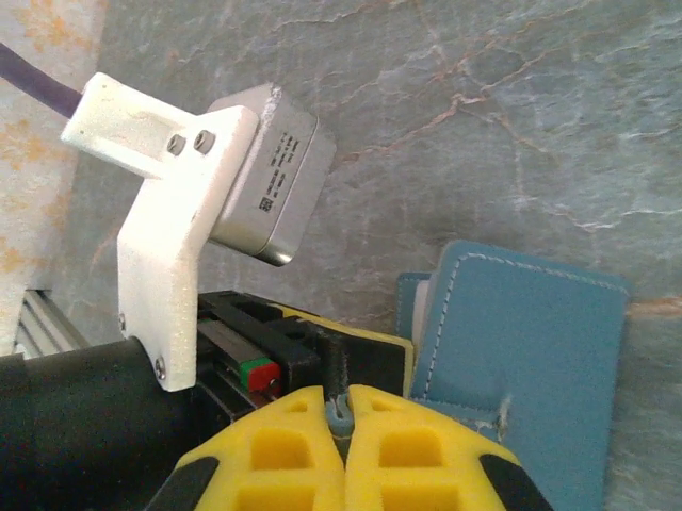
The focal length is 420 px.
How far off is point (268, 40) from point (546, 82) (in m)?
0.181

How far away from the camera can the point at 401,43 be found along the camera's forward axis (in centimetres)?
20.0

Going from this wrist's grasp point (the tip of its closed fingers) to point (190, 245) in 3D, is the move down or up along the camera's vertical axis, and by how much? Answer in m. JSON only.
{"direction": "up", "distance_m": 0.037}

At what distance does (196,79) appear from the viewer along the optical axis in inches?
12.47

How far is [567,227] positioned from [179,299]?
130 millimetres

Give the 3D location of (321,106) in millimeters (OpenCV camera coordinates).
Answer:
(-13, -80, 230)

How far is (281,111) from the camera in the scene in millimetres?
98

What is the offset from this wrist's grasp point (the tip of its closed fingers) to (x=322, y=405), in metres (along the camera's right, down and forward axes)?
(-0.005, -0.005, -0.011)

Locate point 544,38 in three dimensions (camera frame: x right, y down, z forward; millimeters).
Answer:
(76, -82, 158)

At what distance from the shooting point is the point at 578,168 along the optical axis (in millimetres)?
147

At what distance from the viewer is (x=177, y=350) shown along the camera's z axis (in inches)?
3.70

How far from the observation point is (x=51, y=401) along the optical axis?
0.090 m

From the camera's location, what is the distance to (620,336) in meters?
0.135

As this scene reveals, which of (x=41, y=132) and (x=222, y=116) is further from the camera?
(x=41, y=132)

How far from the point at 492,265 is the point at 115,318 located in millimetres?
356

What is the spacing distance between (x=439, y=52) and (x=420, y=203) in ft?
0.226

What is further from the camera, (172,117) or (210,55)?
(210,55)

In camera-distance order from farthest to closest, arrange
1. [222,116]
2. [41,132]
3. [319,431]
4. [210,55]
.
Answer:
[41,132]
[210,55]
[222,116]
[319,431]

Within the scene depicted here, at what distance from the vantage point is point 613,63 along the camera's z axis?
143mm

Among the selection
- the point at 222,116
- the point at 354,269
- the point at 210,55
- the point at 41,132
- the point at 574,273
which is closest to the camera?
the point at 222,116

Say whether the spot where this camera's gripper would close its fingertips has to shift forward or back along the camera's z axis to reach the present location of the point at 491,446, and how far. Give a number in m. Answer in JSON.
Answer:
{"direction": "back", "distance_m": 0.027}

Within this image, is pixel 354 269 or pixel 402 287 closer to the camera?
pixel 402 287

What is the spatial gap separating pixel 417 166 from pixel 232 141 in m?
0.112

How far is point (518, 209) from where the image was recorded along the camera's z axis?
6.26 inches

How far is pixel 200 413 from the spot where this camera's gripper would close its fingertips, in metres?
0.037

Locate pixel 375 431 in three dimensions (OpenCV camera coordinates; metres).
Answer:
(0.005, 0.031, 0.071)

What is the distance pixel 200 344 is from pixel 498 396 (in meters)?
0.083
